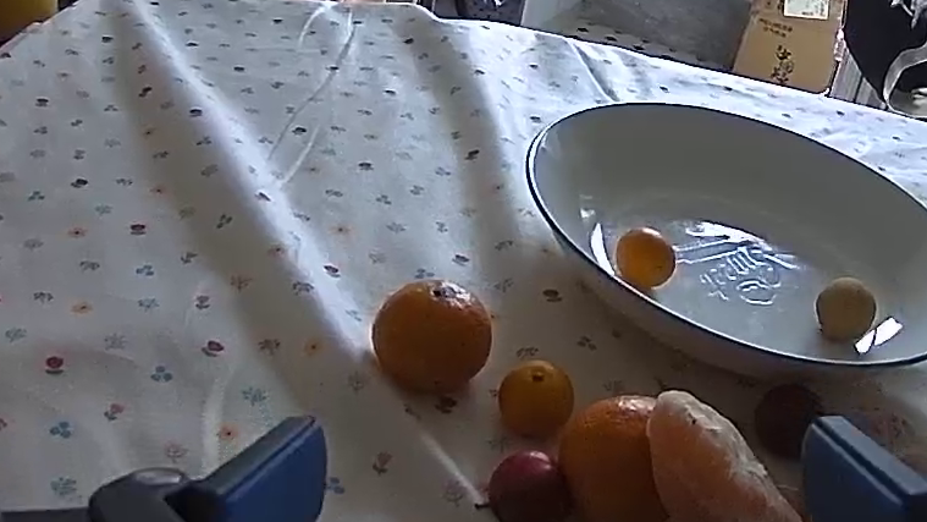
Question: Against the white bowl at <915, 226>, is the mandarin positioned right or left in this shot?
Answer: Left

Question: Measured from the mandarin, is the white bowl at <915, 226> up or down in the camera frame?
Answer: Up

Question: In this gripper camera view, is the mandarin too wide to fit between fingers that open to 0.018 meters?
Answer: Yes

